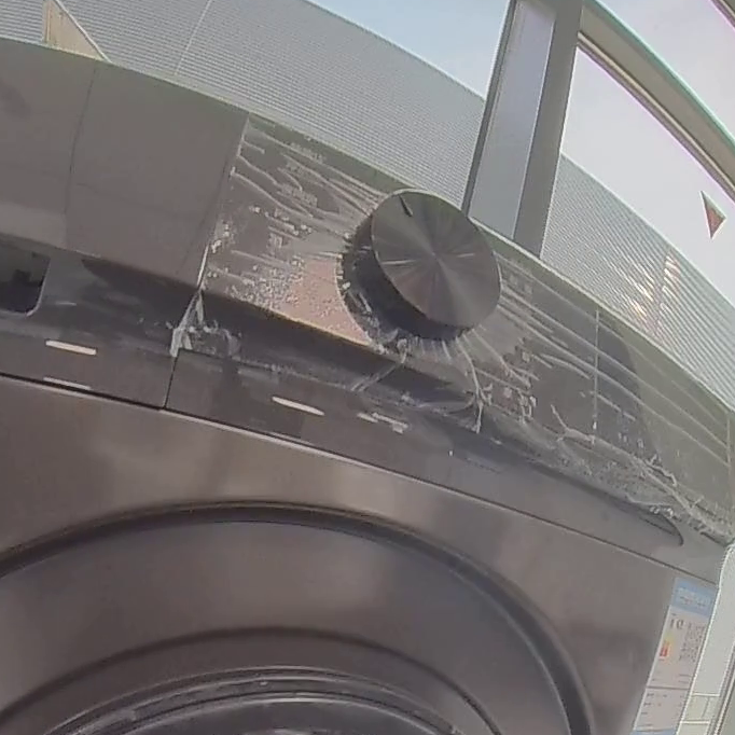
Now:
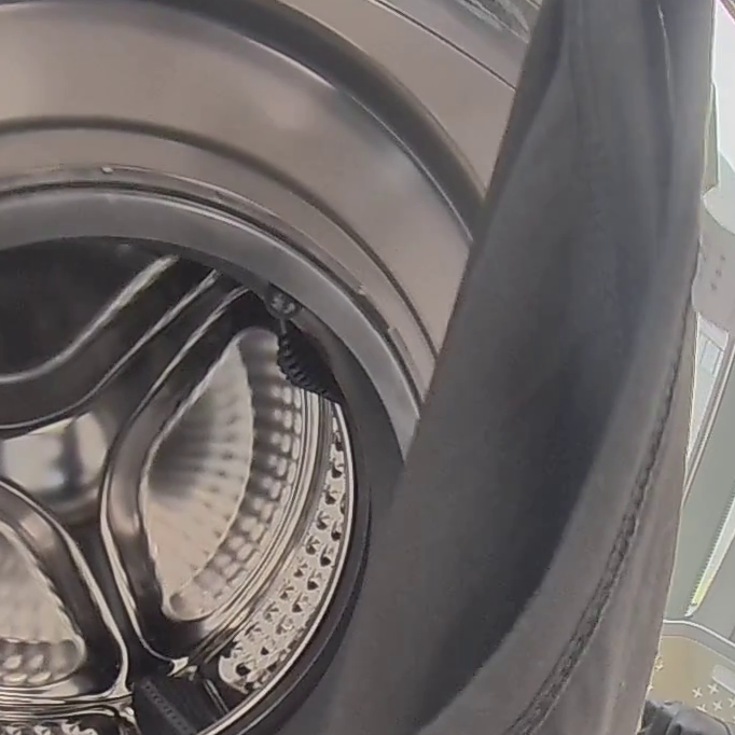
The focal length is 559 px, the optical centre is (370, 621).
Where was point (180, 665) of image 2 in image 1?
out of view
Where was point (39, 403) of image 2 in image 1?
hidden
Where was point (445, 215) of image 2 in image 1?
[519, 650]
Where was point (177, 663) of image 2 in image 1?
out of view
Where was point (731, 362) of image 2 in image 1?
out of view
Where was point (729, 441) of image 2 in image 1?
out of view
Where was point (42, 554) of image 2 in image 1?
out of view
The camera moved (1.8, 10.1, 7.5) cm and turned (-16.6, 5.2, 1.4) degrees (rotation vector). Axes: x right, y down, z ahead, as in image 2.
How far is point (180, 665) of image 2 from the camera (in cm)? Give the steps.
Match in image 1: out of view, so can't triangulate
Estimated depth ~ 57.4 cm
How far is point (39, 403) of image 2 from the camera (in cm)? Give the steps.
Match in image 1: hidden, so can't triangulate
Estimated depth ~ 37.6 cm
